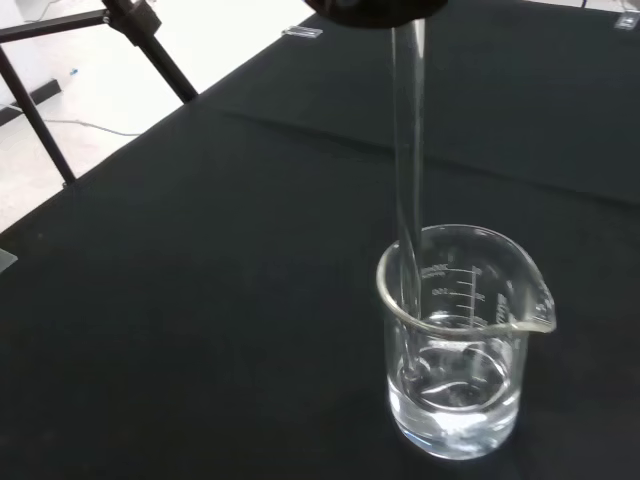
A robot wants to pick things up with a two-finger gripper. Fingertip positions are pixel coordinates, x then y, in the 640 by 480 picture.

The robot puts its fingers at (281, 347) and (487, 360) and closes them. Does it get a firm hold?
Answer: No

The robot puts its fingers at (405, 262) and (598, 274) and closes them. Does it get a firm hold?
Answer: No

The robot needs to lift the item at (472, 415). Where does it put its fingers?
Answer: [[363, 340], [558, 358]]

